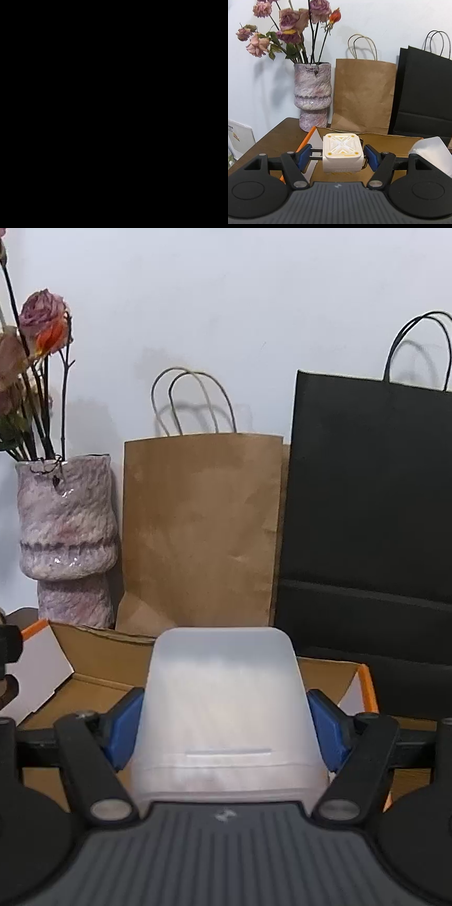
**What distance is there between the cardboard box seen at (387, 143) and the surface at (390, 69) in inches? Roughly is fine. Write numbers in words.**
Nine inches

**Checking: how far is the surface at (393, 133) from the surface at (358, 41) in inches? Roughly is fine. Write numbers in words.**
Thirteen inches

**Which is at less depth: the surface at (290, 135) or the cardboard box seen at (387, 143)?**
The cardboard box seen at (387, 143)

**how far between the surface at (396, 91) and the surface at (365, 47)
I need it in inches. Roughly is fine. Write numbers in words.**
Seven inches

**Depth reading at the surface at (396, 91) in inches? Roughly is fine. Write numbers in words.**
Fifteen inches

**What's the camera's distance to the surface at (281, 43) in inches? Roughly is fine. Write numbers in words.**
Fifteen inches

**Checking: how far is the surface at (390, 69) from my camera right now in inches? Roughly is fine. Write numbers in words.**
Fourteen inches

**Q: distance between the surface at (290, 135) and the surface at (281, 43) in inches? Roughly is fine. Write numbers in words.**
Thirteen inches

